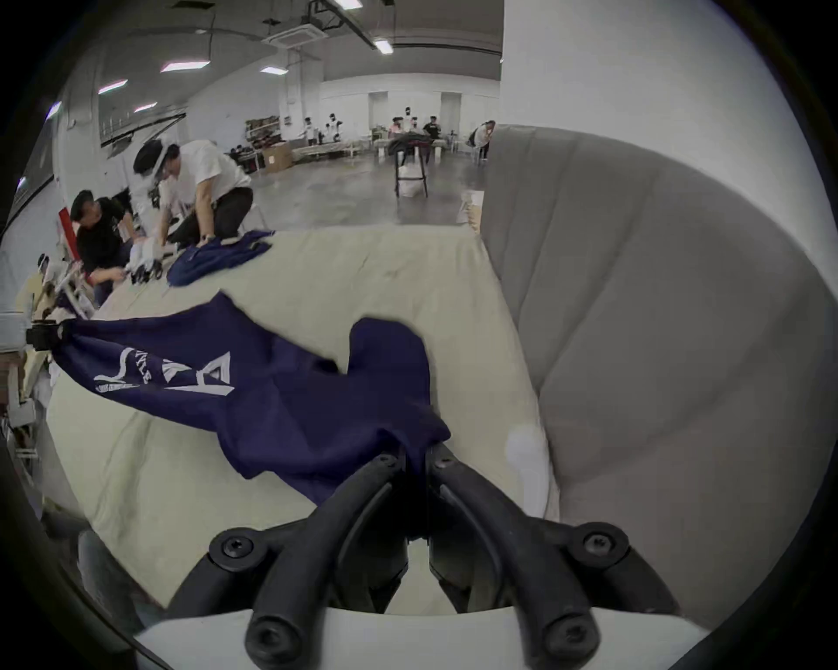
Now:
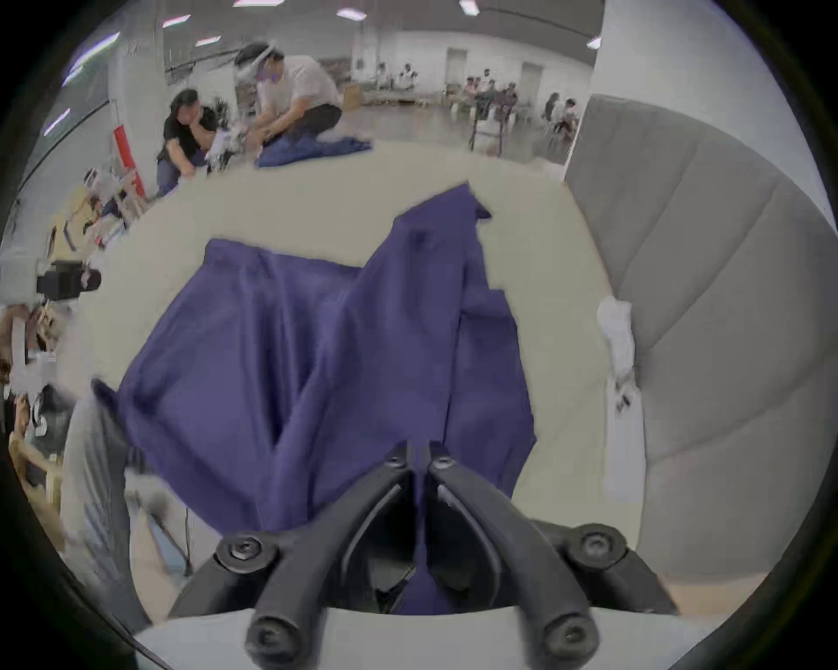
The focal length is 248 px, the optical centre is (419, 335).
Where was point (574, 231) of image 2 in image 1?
[485, 314]
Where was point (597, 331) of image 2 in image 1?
[505, 464]
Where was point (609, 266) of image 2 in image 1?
[526, 357]
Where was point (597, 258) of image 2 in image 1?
[514, 345]
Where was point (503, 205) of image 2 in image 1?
[399, 305]
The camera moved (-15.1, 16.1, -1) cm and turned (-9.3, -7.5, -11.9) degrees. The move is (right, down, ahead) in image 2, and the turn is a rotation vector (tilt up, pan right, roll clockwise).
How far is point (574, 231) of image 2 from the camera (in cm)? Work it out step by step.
Match in image 1: (485, 314)
Lens distortion: too large to triangulate
Depth by eye ~ 48.5 cm
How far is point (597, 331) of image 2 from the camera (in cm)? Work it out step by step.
Match in image 1: (505, 464)
Lens distortion: too large to triangulate
Depth by eye ~ 32.3 cm
